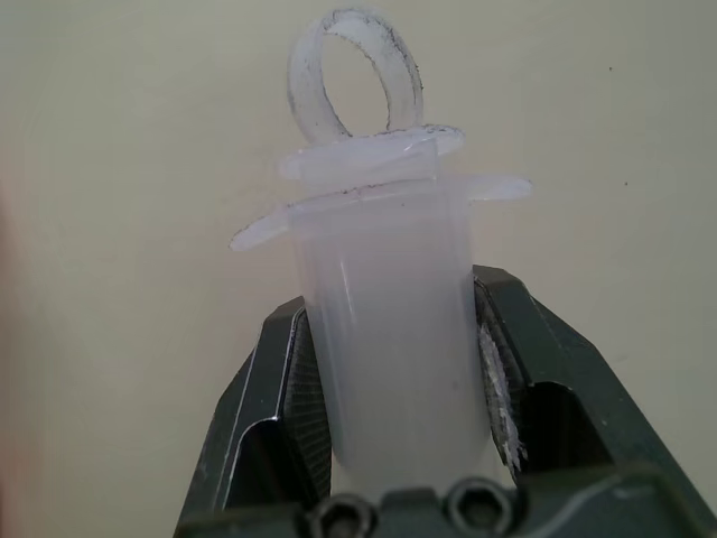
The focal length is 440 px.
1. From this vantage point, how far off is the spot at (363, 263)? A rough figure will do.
76 millimetres
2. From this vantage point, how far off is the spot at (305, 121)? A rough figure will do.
81 millimetres
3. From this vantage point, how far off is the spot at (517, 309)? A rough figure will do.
72 millimetres
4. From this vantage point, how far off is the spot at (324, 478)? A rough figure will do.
73 millimetres
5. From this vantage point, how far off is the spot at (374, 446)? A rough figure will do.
79 millimetres
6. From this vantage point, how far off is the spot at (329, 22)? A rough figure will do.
78 millimetres
